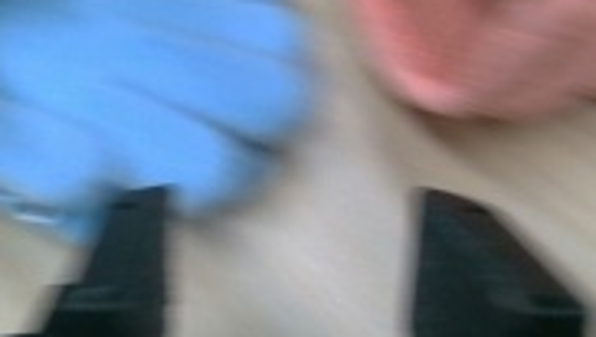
need distance pixel (96, 161) to pixel (456, 256)
Report lengths in cm. Use a full sentence. Answer: Pixel (96, 161) and pixel (456, 256) sit about 8.2 cm from each other.
Need the closer of pixel (397, 312) and pixel (96, 312) to the camera. Use a full sentence. Answer: Between pixel (397, 312) and pixel (96, 312), the one more in the foreground is pixel (96, 312).
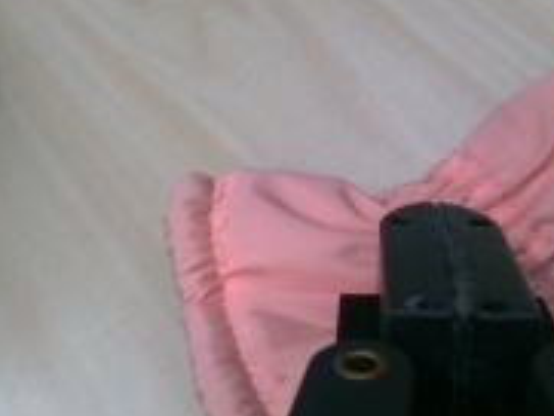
need distance pixel (387, 194) to pixel (488, 316)
Report lengths in cm. Use a full sentence. Answer: Pixel (387, 194) and pixel (488, 316) sit about 9.2 cm from each other.
Need the closer of pixel (246, 87) and pixel (387, 194) to the camera. Use a full sentence. Answer: Between pixel (246, 87) and pixel (387, 194), the one more in the foreground is pixel (387, 194).
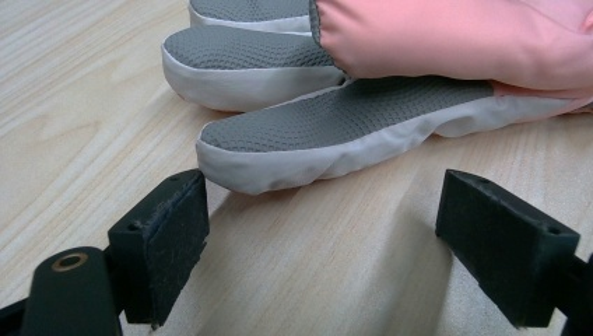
need distance pixel (265, 165) to pixel (548, 73)
Report lengths in cm. Use a full sentence. Answer: Pixel (265, 165) and pixel (548, 73) sit about 9.5 cm from each other.
Need the closer of pixel (213, 139) and pixel (58, 195) to the camera. Use a full sentence. Answer: Between pixel (213, 139) and pixel (58, 195), the one more in the foreground is pixel (213, 139).
